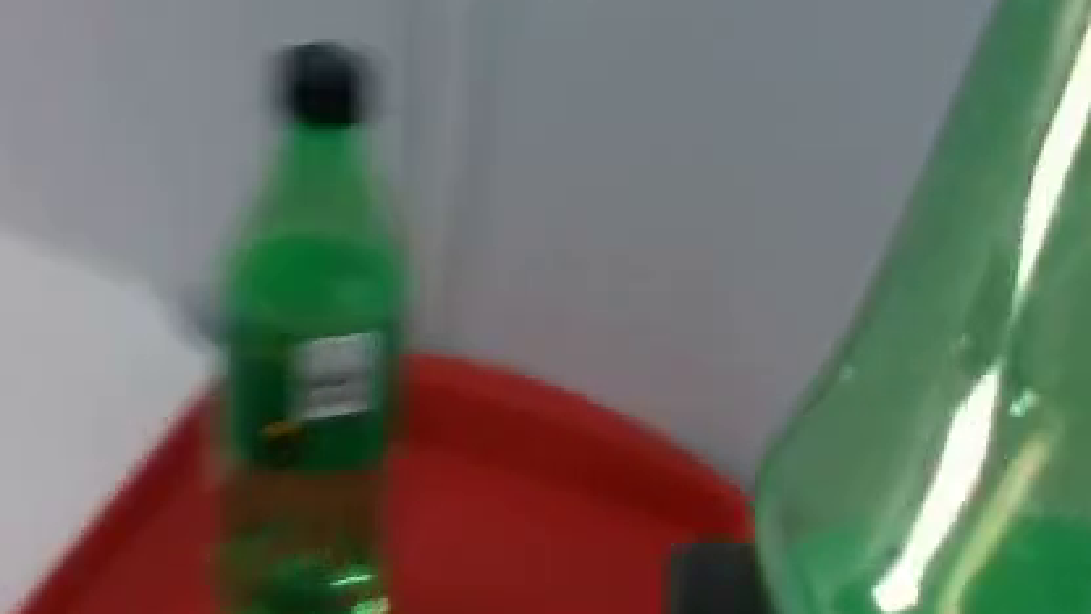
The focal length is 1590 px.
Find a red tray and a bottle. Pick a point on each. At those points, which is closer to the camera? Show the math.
Red tray: at (541, 512), depth ~ 68.5 cm
Bottle: at (316, 268), depth ~ 51.3 cm
Comparison: 51.3 < 68.5
Answer: bottle
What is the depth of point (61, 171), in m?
0.769
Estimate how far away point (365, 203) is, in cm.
52.1
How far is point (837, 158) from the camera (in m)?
0.611
